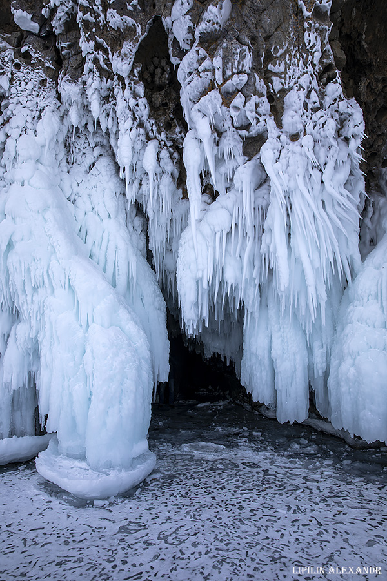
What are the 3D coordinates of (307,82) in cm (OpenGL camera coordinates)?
(127, 231, -414)

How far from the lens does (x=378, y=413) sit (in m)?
3.82

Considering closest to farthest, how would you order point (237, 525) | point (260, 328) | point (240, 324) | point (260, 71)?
point (237, 525), point (260, 71), point (260, 328), point (240, 324)

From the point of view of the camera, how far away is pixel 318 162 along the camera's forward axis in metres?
4.21

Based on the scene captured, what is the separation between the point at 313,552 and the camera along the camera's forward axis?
2.69 meters

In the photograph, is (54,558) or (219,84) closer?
(54,558)

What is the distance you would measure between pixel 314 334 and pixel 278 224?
1.48 m

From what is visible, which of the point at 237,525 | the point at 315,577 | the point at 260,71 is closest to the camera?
the point at 315,577

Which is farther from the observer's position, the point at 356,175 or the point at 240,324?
the point at 240,324

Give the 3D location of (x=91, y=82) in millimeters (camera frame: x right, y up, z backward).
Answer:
(-1330, 2706, -4828)

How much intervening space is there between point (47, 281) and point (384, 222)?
4.31 metres

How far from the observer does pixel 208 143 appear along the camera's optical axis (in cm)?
434

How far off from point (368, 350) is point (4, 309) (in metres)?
4.33

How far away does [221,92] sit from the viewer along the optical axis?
4250 millimetres

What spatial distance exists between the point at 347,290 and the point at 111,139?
3715mm

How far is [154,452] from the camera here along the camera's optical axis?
15.7ft

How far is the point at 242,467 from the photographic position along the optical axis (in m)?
4.30

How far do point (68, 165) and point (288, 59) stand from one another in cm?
313

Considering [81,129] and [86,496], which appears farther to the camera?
[81,129]

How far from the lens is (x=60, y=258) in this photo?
4426mm

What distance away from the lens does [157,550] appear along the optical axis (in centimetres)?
277

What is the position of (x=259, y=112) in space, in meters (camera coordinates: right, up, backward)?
(0.76, 2.04, -4.25)

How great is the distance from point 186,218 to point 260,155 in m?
1.42
